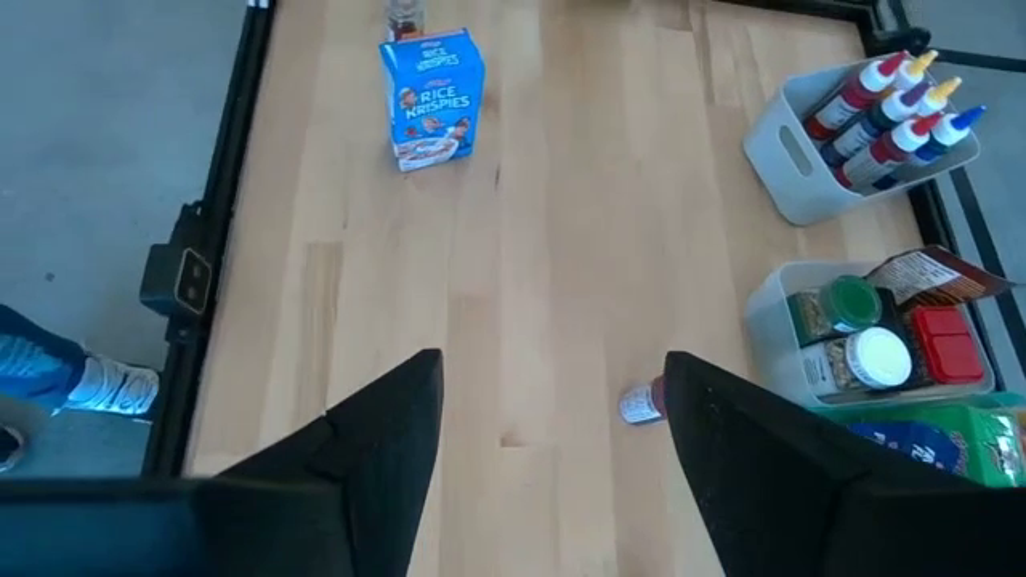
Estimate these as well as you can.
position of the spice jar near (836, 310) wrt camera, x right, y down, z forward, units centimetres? 25.4, 2.0, 40.5
